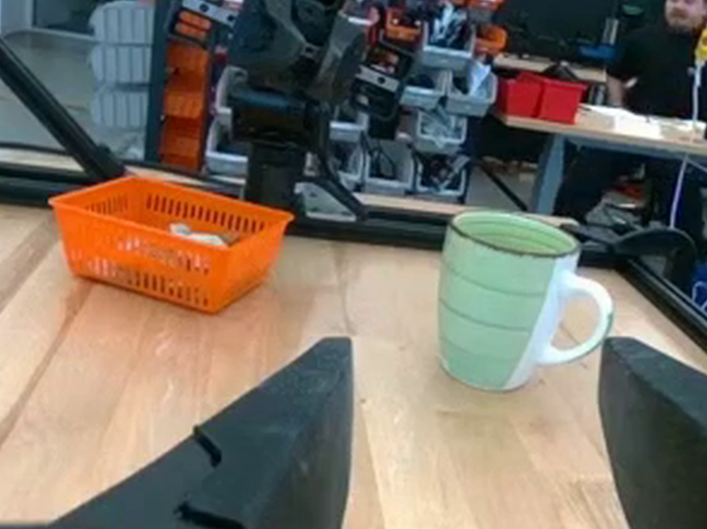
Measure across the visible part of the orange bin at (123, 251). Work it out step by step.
True size ≈ 15.9 cm
Opposite edges: (55, 214), (270, 268)
Size in pixels = √((270 − 55)² + (268 − 214)²) = 222 px
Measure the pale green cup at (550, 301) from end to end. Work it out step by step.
True size ≈ 10.7 cm
Opposite edges: (441, 301), (612, 301)
Size in pixels = 612 − 441 = 171 px
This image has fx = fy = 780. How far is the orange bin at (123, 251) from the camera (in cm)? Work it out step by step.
Depth = focal length × true size / size in pixels = 780 × 15.9 / 222 = 55.9 cm
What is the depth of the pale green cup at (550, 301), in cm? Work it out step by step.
Depth = focal length × true size / size in pixels = 780 × 10.7 / 171 = 48.8 cm
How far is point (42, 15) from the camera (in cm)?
469.9
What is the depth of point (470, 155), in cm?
234.6
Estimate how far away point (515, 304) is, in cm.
48.3
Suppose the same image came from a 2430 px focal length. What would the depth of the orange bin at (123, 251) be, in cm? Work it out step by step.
Depth = focal length × true size / size in pixels = 2430 × 15.9 / 222 = 174.0 cm
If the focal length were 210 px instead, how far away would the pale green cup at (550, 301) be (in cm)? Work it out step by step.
Depth = focal length × true size / size in pixels = 210 × 10.7 / 171 = 13.1 cm
